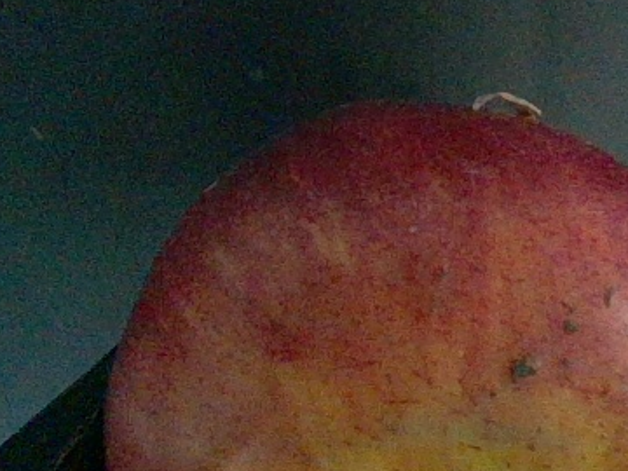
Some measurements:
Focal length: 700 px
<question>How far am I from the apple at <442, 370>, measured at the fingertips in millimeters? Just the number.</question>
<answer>43</answer>
